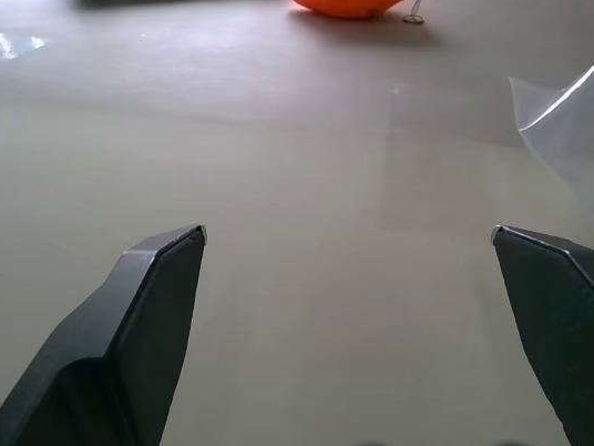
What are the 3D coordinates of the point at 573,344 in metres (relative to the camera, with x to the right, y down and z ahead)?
(0.046, 0.020, 0.071)

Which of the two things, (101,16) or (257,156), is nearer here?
(257,156)

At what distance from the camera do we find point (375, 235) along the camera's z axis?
148 millimetres

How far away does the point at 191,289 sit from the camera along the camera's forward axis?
0.094 m

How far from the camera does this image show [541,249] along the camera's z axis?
3.26 inches

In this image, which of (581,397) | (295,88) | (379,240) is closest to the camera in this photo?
(581,397)

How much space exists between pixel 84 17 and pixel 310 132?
9.67 inches

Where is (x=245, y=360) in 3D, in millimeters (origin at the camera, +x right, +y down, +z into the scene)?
(-13, 34, 110)

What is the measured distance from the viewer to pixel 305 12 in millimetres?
335

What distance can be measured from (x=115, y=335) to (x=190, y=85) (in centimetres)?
20.2

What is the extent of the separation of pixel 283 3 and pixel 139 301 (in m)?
0.341

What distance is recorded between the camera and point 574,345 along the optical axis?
71 mm

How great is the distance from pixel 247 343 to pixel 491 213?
0.100 metres

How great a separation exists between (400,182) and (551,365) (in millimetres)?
102

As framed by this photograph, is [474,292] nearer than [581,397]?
No

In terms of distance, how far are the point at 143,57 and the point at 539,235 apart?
0.259 meters

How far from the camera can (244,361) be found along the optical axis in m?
0.109

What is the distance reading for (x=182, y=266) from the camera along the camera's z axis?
88mm

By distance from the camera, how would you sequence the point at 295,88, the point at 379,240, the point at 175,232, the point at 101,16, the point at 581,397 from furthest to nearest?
the point at 101,16, the point at 295,88, the point at 379,240, the point at 175,232, the point at 581,397

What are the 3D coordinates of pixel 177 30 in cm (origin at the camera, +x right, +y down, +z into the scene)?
(-8.4, -13.6, 31.0)

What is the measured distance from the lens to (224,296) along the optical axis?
0.413ft

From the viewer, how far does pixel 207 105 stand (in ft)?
0.727
